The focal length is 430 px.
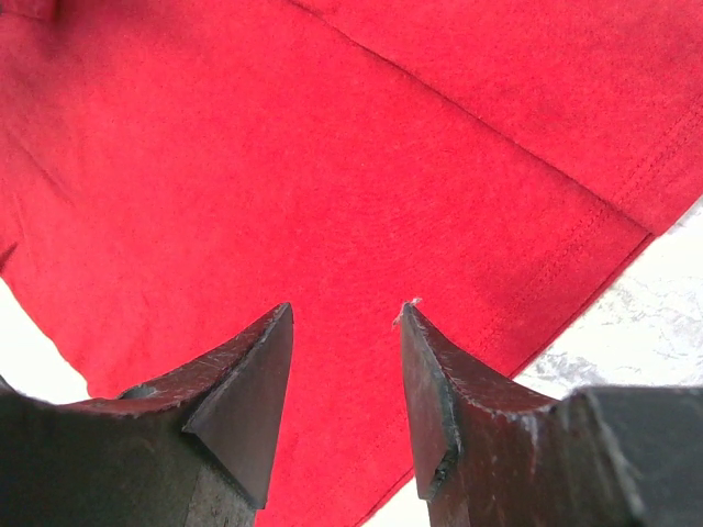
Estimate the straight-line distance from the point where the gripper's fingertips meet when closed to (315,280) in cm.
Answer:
10.3

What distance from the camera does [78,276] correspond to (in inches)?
12.93

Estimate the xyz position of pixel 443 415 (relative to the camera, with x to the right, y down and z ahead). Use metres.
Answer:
(0.014, 0.026, 0.072)

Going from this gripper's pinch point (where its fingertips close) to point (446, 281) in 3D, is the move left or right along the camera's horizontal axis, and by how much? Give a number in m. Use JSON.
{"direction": "right", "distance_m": 0.049}

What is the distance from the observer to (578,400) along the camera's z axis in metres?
0.034

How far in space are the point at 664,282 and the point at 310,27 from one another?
0.706ft

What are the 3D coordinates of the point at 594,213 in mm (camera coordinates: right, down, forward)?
(105, -21, 192)

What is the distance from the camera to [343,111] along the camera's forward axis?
0.232 metres

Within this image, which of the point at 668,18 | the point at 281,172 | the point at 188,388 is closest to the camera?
the point at 188,388

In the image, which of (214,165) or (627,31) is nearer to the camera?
(627,31)

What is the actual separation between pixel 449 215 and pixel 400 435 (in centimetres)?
12.3

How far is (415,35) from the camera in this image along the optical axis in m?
0.212

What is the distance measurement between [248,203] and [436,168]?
0.116 metres

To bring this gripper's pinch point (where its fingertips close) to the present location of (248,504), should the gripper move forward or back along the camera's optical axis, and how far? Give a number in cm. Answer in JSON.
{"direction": "back", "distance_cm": 5.5}

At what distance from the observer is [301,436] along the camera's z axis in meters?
0.264

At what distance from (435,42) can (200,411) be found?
0.663ft

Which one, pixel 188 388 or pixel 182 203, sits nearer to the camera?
pixel 188 388

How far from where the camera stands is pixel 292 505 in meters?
0.272

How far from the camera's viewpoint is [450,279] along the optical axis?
0.722 ft

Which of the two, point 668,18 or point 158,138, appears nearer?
point 668,18

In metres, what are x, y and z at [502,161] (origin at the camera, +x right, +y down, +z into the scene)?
(0.068, -0.047, 0.204)

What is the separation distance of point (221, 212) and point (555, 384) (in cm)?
21.2

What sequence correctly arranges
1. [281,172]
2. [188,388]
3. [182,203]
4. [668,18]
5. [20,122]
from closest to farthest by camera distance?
[188,388], [668,18], [281,172], [182,203], [20,122]

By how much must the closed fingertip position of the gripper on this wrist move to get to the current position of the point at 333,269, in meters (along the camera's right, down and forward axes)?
(-0.010, -0.014, 0.096)

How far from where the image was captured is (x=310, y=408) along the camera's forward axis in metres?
0.260

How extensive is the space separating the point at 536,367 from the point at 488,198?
0.086m

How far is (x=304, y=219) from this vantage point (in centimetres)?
24.8
